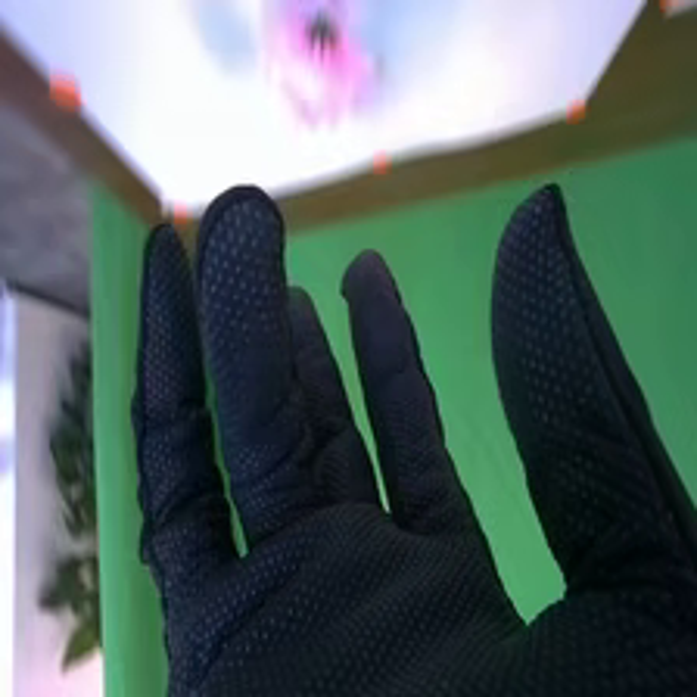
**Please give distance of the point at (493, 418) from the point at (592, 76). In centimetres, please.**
22.6 cm

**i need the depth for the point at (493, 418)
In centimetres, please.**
42.1 cm

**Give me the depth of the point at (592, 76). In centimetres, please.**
26.8 cm

